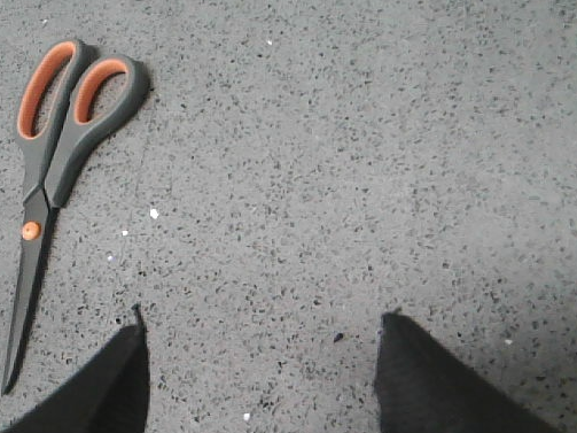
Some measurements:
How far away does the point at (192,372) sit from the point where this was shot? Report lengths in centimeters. 24.8 centimeters
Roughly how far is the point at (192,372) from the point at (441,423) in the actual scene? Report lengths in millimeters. 181 millimeters
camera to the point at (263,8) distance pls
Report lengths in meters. 0.318 meters
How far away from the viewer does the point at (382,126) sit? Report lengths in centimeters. 26.8 centimeters
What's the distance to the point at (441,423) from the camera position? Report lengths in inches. 3.3 inches
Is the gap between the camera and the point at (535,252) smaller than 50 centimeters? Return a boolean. true
